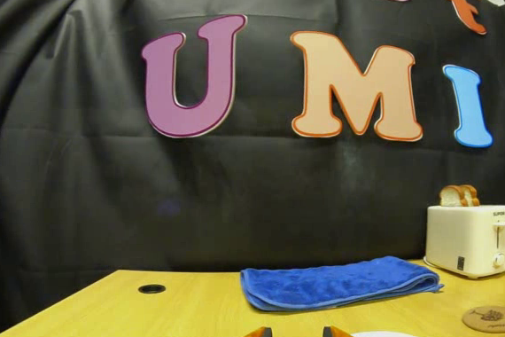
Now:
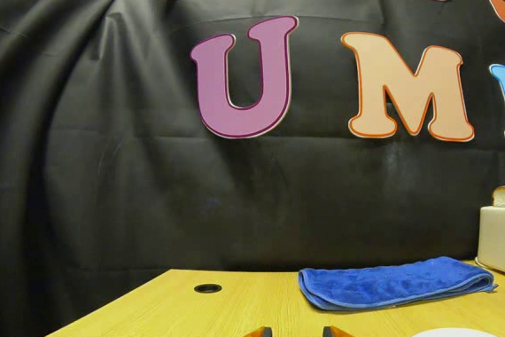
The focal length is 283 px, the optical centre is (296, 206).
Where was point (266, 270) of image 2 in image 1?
[209, 270]
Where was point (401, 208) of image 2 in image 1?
[345, 208]
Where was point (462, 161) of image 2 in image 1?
[409, 161]
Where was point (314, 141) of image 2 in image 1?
[258, 140]
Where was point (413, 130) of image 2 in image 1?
[358, 130]
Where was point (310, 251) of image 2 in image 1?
[253, 251]
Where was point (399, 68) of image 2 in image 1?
[347, 68]
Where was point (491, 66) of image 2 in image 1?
[444, 67]
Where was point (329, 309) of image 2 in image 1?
[268, 309]
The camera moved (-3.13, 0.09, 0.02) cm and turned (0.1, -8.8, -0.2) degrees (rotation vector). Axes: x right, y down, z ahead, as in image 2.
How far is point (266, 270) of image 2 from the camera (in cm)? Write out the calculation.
In image 1: (209, 270)
Lens distortion: too large to triangulate
Depth by eye ≈ 63.8 cm
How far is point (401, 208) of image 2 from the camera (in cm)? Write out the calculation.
In image 1: (345, 208)
Lens distortion: too large to triangulate
Depth by eye ≈ 62.2 cm
